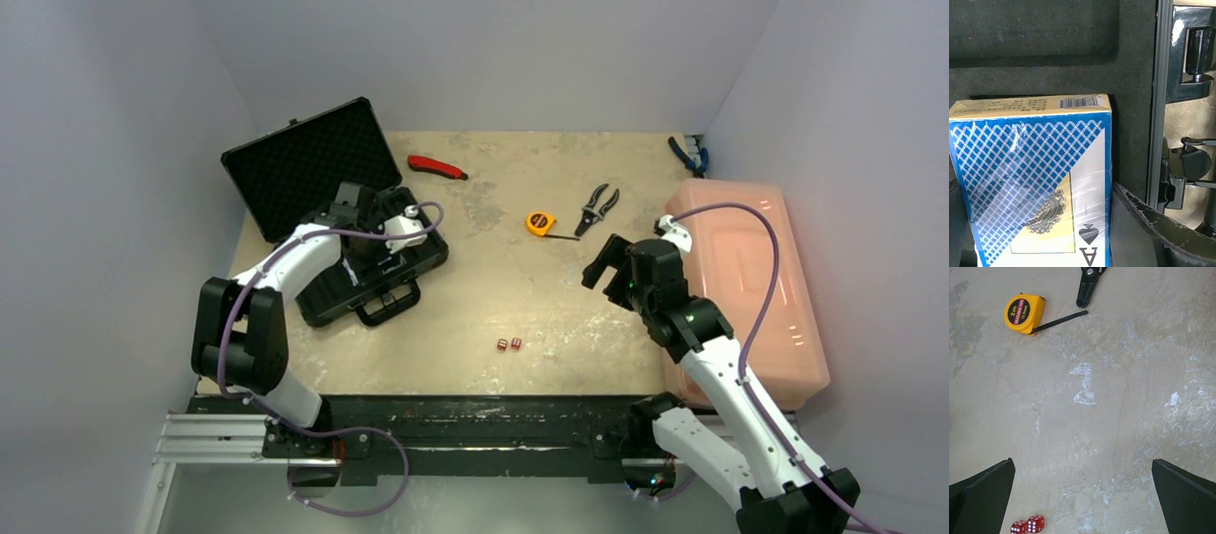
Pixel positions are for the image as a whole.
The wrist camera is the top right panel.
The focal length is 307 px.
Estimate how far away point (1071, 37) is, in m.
0.137
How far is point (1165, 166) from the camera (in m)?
0.132
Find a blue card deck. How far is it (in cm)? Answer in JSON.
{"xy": [1033, 178], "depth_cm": 12.1}
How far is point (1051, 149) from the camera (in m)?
0.114
